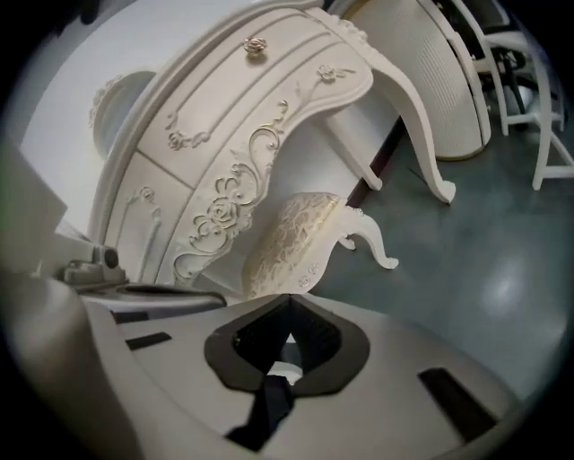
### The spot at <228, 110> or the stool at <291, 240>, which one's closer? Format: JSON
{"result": "spot at <228, 110>"}

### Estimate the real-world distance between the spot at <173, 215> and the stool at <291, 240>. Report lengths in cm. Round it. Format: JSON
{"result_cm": 21}

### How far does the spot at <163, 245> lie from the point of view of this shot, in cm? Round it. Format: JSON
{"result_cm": 16}

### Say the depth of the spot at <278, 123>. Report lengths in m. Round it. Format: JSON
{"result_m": 0.15}

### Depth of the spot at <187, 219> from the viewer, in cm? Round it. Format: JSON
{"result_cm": 16}

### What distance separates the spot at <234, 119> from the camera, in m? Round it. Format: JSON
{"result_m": 0.14}

